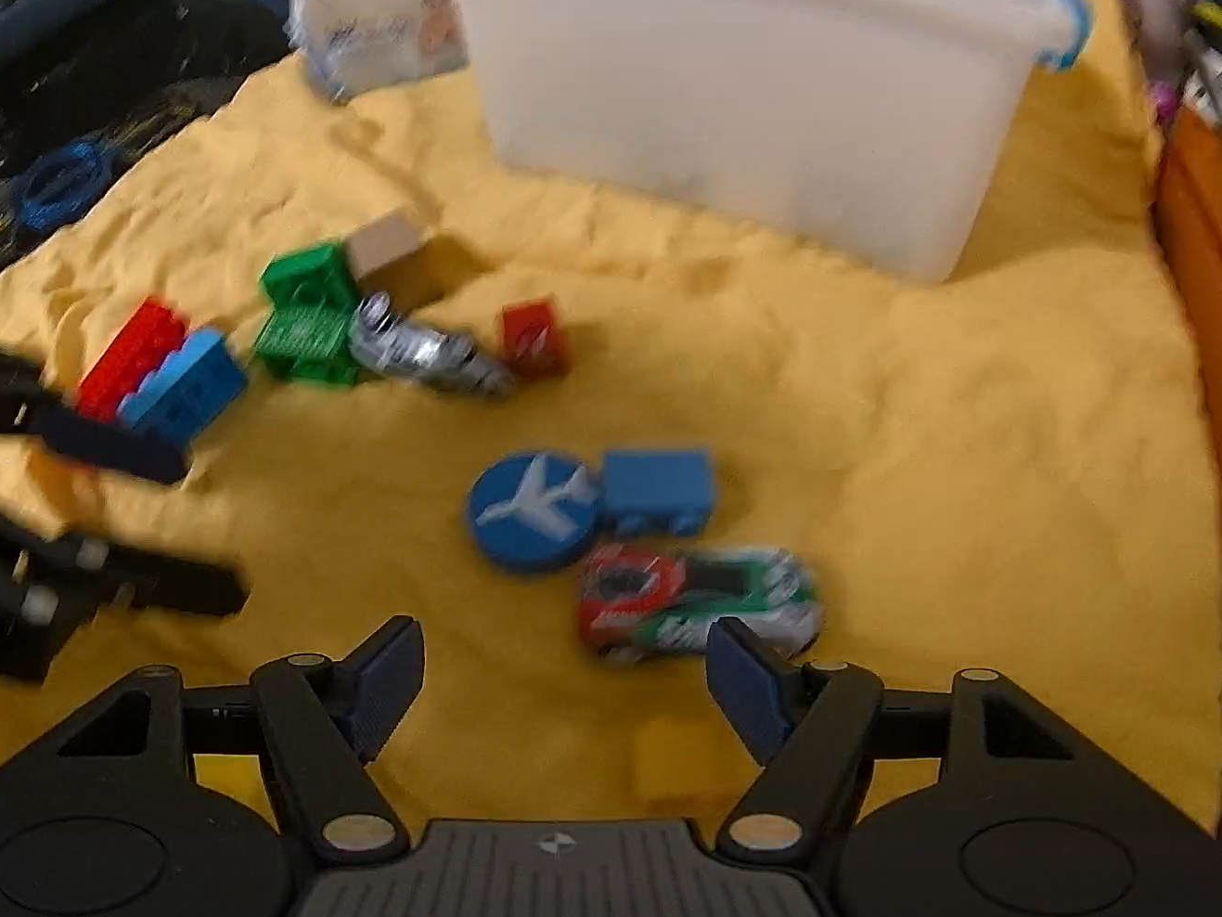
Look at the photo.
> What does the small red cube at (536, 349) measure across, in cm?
2.1 cm
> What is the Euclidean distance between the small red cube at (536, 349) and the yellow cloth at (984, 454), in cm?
15.6 cm
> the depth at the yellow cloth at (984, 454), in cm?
20.3 cm
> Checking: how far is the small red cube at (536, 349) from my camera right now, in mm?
227 mm
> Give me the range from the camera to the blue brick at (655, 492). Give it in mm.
192 mm
